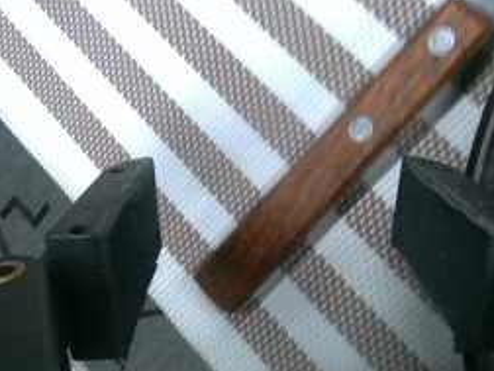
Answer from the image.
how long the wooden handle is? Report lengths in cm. 10.0 cm, roughly.
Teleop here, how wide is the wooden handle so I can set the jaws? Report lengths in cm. Somewhere near 1.3 cm.
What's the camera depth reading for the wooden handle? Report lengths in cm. 11.2 cm.
